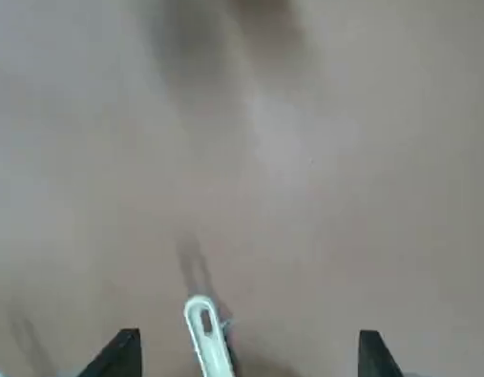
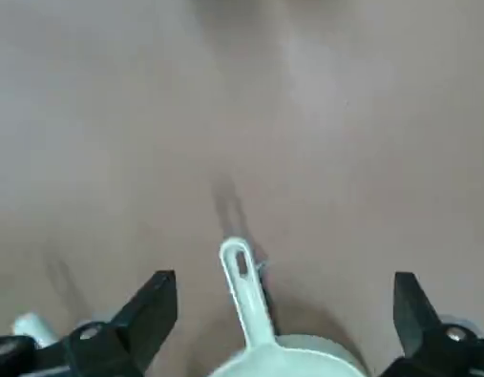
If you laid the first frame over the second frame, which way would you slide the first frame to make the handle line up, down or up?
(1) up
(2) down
1
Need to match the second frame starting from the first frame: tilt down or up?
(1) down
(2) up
1
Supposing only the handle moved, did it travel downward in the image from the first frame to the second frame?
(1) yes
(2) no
2
